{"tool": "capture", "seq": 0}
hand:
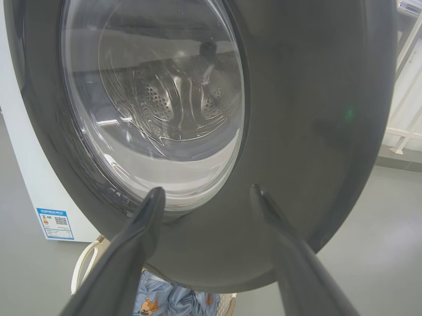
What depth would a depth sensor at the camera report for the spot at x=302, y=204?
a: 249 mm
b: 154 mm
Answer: b
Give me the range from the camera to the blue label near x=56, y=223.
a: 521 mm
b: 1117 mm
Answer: a
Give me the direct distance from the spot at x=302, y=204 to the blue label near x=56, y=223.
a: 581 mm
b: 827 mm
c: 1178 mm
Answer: a
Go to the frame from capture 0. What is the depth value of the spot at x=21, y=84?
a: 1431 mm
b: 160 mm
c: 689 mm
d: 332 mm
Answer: d
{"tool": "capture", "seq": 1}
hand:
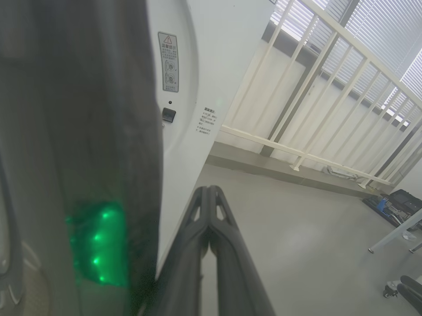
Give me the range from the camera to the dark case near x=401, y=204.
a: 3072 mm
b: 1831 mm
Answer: b
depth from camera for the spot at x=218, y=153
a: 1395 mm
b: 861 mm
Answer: a
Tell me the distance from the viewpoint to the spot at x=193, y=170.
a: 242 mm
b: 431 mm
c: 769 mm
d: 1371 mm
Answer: b
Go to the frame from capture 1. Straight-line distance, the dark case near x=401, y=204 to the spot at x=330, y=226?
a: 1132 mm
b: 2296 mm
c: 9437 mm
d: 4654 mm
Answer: a
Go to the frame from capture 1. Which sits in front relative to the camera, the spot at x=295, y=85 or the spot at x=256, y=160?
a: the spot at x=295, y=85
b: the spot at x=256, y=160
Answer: a
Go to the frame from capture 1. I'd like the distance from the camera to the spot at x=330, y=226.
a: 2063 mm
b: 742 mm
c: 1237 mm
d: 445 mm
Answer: c
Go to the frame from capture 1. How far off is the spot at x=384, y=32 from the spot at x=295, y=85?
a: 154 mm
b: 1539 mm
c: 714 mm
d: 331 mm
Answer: c
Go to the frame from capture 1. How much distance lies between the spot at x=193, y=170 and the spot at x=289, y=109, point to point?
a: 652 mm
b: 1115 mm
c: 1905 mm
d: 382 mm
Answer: b
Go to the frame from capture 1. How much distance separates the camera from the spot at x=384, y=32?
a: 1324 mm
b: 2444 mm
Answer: a
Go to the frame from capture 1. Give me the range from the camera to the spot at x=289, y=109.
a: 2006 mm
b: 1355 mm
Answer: b
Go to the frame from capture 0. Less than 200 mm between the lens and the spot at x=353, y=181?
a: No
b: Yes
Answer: b
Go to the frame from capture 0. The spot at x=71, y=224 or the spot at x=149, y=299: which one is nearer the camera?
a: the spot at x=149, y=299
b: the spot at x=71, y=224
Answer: a
